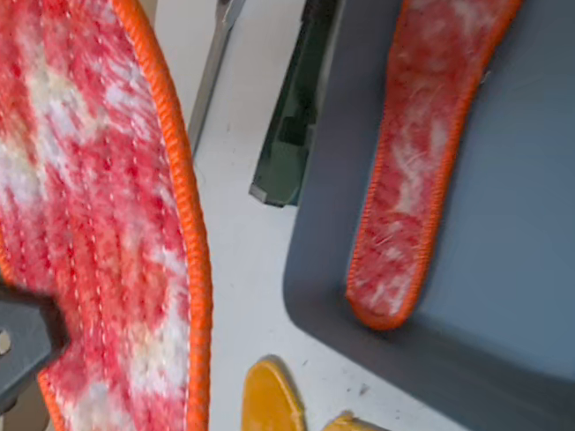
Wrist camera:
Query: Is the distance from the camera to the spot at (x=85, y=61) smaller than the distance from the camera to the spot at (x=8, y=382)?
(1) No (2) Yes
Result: 2
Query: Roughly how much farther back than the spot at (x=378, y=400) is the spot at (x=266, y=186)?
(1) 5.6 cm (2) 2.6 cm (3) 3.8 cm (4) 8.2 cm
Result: 4
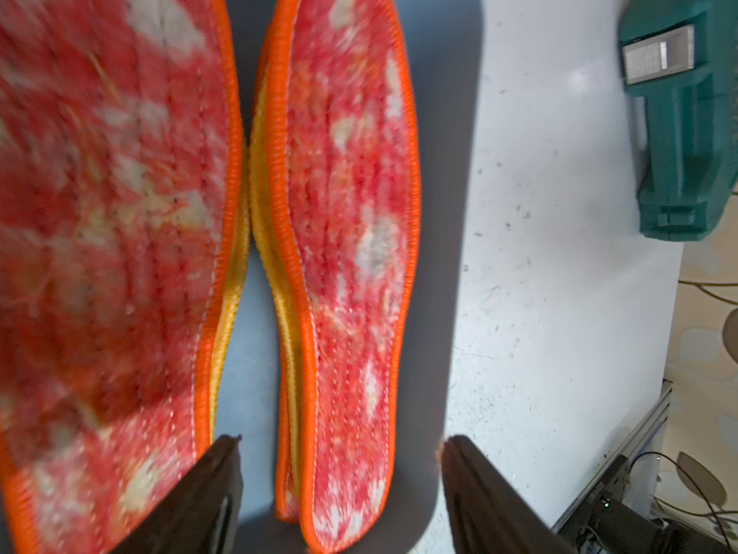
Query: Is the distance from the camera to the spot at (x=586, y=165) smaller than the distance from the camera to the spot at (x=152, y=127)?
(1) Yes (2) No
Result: 2
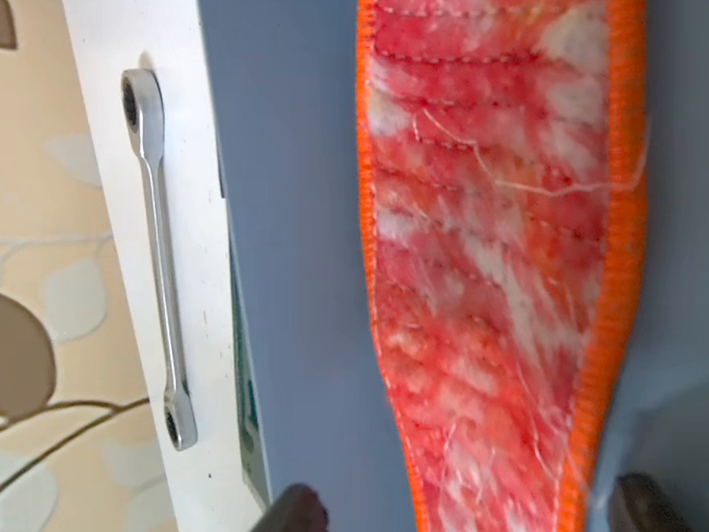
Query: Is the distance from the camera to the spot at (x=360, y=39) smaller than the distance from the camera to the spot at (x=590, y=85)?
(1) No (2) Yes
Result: 1
